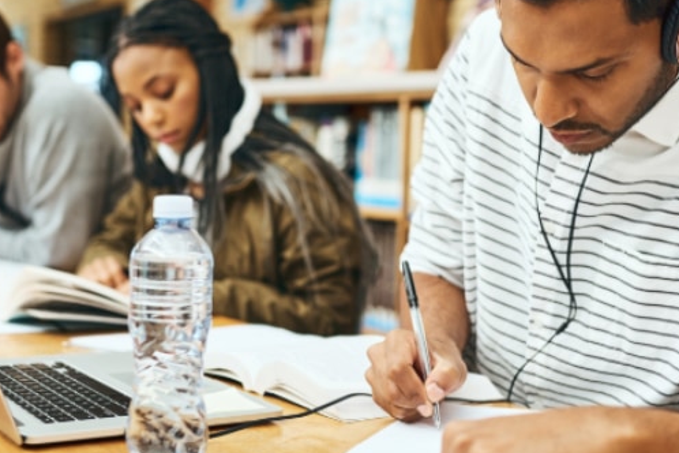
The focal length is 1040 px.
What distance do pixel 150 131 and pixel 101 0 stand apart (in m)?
6.90

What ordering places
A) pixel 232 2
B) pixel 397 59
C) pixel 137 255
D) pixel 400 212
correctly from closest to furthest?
pixel 137 255 → pixel 400 212 → pixel 397 59 → pixel 232 2

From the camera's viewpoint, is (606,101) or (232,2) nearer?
(606,101)

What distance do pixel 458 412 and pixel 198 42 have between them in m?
1.21

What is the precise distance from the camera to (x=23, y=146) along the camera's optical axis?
99.1 inches

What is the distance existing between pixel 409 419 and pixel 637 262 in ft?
1.17

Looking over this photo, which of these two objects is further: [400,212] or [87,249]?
[400,212]

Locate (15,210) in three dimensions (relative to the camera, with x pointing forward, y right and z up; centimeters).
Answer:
(264, -81, 4)

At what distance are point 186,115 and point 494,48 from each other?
32.4 inches

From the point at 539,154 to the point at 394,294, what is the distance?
2.22 m

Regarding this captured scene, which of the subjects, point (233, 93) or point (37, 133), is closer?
point (233, 93)

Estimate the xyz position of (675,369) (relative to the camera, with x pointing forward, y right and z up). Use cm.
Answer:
(119, 39, -16)

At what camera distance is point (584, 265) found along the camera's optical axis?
50.0 inches

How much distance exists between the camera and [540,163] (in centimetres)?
132

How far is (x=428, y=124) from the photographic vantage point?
1521 millimetres

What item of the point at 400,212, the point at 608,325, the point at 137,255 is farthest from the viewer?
the point at 400,212

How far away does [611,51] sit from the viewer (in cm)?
101

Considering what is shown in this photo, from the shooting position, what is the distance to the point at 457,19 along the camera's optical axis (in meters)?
4.91

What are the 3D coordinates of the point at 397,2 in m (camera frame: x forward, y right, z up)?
(4.92, 0.28, 1.08)

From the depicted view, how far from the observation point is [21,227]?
266 centimetres

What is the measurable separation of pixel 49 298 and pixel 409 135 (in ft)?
6.12

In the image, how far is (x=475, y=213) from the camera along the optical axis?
55.3 inches

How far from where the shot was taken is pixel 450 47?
190 inches
